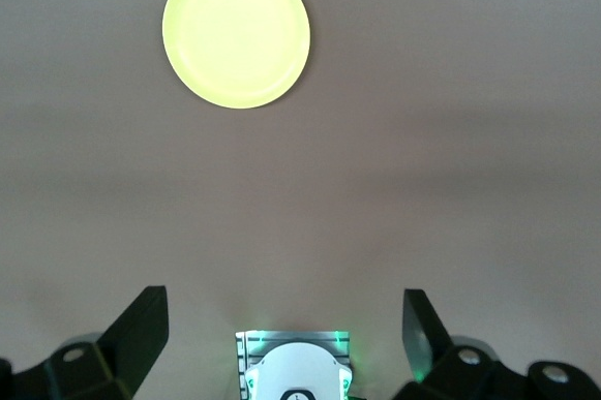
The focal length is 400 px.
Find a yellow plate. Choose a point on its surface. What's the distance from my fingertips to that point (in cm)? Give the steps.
Where the fingertips would meet: pixel (289, 299), depth ≈ 16.4 cm
Yellow plate: pixel (236, 33), depth ≈ 51.3 cm
Forward = object depth − fingertip depth = 51.3 − 16.4 = 34.9 cm
Right of the fingertips ≈ -9.1 cm
Down from the fingertips ≈ -21.4 cm
Total distance = √(forward² + right² + down²) = √(34.9² + (-9.1)² + (-21.4)²) = 41.9 cm
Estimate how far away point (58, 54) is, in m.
0.519
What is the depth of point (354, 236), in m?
0.611
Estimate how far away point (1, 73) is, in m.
0.525
